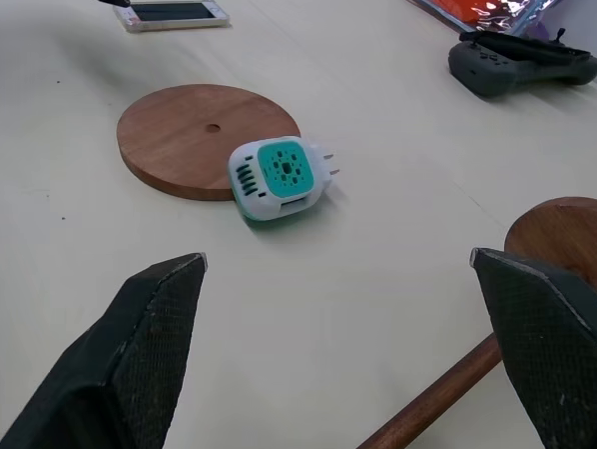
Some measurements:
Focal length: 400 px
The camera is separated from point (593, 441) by 2.4 inches.
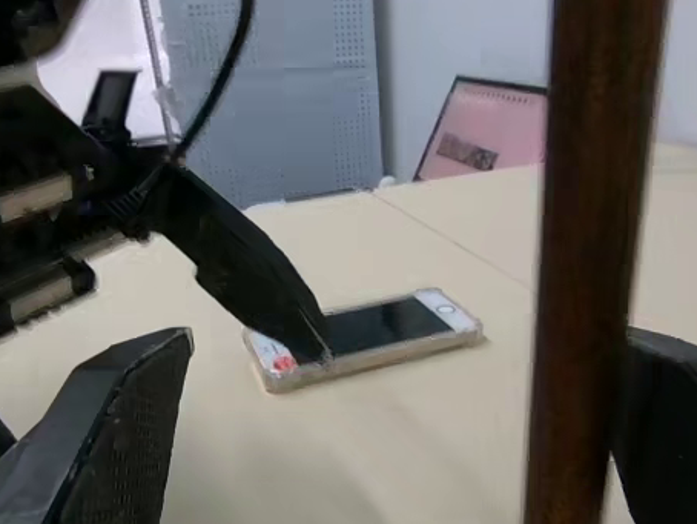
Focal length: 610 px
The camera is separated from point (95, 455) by 2.4 inches.
